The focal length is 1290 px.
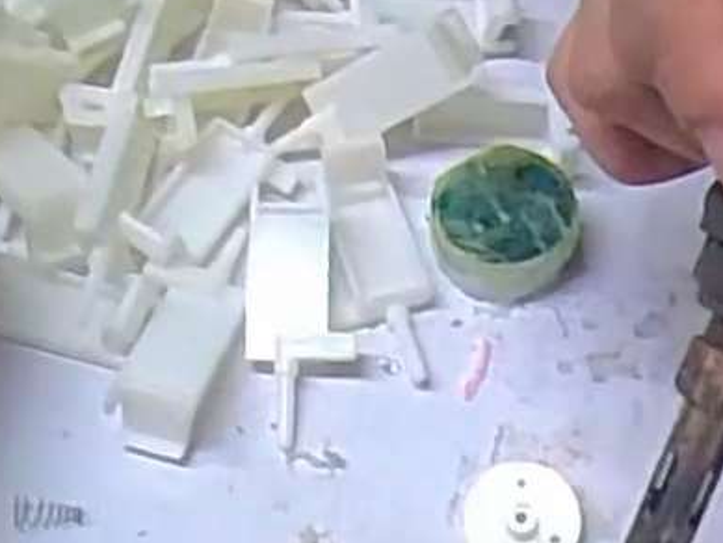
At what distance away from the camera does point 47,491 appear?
0.271m

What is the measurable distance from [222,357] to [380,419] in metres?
0.037

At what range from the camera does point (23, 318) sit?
11.50 inches

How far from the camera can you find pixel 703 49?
6.27 inches

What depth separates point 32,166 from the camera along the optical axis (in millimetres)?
291

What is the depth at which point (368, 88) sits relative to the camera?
0.305 metres

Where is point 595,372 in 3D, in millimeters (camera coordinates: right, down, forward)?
(52, 22, 286)

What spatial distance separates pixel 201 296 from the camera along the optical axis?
28.9cm

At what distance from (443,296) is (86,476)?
88mm

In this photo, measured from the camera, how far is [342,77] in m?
0.307

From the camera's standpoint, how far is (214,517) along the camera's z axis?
0.270 m

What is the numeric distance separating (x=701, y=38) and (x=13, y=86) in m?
0.185

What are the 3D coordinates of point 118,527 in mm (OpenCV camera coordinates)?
(-51, 53, 268)

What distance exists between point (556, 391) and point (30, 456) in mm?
115

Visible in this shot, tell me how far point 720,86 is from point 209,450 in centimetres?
15.4

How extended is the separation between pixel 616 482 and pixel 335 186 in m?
0.094

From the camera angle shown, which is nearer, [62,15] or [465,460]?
[465,460]

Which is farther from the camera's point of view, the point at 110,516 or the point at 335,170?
the point at 335,170

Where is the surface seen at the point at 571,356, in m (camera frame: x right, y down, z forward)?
(0.047, 0.019, 0.288)

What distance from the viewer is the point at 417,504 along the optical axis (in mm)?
271
